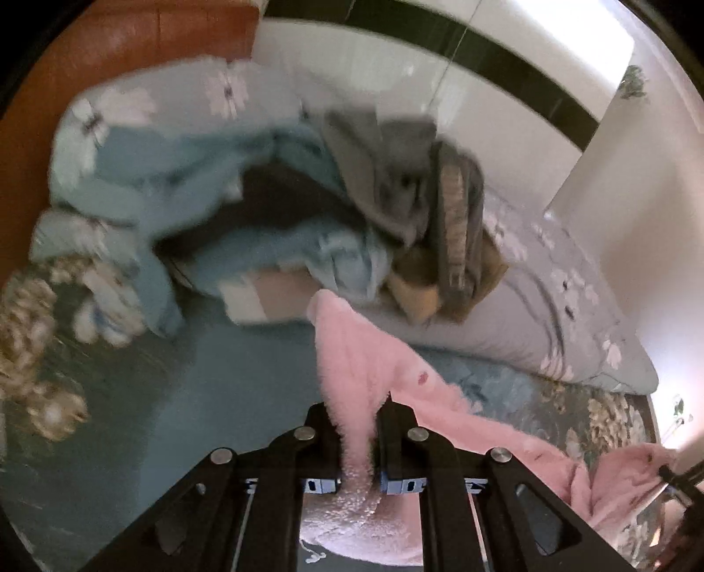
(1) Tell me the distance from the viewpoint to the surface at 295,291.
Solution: 34.4cm
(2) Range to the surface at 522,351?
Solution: 43.0cm
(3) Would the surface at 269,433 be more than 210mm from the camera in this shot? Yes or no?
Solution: Yes
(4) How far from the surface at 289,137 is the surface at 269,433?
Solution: 34.0cm
